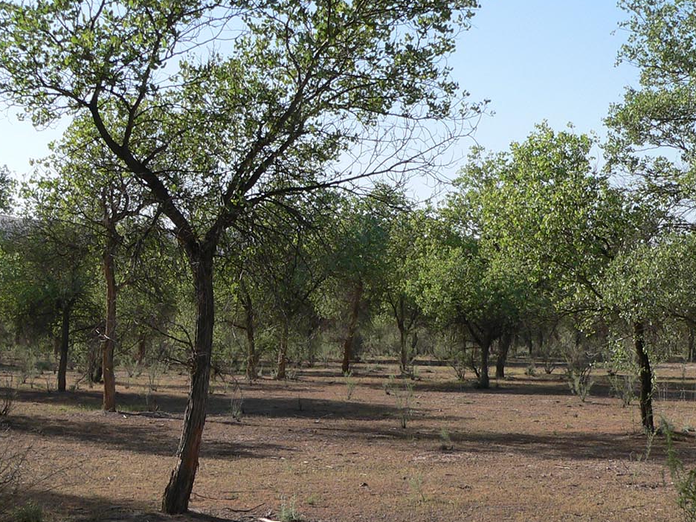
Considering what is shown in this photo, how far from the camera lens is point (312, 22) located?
10.3 metres

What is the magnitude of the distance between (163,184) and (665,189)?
10.8m

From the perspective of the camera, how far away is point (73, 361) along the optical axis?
4447cm

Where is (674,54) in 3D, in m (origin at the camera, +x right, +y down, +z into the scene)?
(6.66, -4.21, 16.62)

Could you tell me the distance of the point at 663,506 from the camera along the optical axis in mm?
11553

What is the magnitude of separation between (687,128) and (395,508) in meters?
10.3

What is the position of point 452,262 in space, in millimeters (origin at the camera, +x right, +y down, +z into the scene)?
(4867, 77, 38326)

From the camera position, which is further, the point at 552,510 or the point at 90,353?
the point at 90,353

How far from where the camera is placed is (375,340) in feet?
236

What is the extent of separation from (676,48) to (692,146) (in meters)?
2.05

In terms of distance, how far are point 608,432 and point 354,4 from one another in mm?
15012

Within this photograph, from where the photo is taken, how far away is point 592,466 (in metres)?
15.4

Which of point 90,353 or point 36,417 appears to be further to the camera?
point 90,353

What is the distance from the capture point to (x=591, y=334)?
106 ft

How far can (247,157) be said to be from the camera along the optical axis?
10.3 m

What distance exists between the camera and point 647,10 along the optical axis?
55.9 ft

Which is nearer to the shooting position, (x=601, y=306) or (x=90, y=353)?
(x=601, y=306)

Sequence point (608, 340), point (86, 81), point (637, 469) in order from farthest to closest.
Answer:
1. point (608, 340)
2. point (637, 469)
3. point (86, 81)

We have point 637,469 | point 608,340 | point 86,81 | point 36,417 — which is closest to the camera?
point 86,81

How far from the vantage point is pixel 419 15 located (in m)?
10.4

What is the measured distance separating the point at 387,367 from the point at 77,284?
97.2ft

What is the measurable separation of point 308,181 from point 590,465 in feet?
28.2

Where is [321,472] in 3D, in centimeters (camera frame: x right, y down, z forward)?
(-46, 376, 1482)
